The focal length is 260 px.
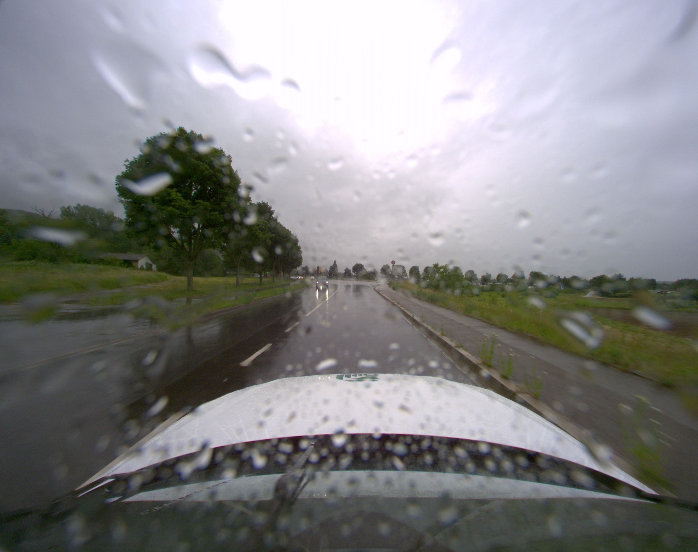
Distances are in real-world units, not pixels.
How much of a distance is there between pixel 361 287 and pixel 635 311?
58.5 metres

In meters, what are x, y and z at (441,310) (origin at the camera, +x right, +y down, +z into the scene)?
(3.59, 1.45, 10.71)

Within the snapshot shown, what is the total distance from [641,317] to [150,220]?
64.3 m

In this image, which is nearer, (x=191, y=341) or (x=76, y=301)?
(x=76, y=301)

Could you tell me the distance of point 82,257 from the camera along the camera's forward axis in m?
61.3

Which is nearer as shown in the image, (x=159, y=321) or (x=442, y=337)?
(x=442, y=337)

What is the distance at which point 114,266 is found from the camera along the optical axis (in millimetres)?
64878

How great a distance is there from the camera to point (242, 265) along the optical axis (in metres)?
35.2

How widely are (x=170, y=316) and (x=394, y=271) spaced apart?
32331 mm

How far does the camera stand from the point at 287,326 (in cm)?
816

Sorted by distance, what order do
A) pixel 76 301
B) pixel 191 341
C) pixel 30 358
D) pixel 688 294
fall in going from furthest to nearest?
1. pixel 688 294
2. pixel 191 341
3. pixel 76 301
4. pixel 30 358

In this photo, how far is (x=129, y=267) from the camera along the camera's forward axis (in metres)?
68.6

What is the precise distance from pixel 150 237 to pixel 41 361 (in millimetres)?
16569

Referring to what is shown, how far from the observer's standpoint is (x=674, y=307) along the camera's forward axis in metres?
60.5

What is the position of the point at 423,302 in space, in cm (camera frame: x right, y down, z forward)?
(383, 151, 1430)

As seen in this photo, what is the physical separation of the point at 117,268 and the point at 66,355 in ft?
265

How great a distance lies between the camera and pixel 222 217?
18336mm

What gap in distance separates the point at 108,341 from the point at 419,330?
795 centimetres

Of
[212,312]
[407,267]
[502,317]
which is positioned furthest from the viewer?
[407,267]

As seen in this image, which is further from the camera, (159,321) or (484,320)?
(159,321)

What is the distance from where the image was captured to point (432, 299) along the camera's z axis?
548 inches

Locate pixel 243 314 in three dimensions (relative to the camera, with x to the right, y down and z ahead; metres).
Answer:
(-6.11, 2.22, 14.50)

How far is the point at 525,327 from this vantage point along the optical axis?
6.41 meters
